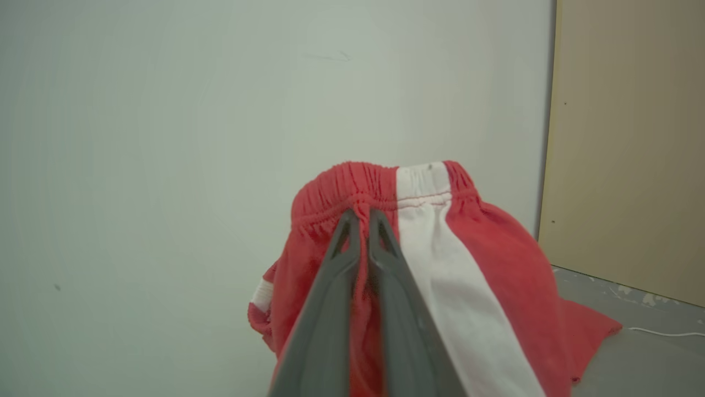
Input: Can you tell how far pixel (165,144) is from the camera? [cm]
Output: It's 34.4 cm away.
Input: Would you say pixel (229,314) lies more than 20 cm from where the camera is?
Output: Yes.
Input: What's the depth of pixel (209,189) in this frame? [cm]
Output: About 38.5 cm from the camera.
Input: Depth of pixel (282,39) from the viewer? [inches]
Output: 15.6 in from the camera.
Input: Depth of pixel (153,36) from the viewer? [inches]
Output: Maybe 12.5 in.
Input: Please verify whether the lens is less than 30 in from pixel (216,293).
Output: Yes.
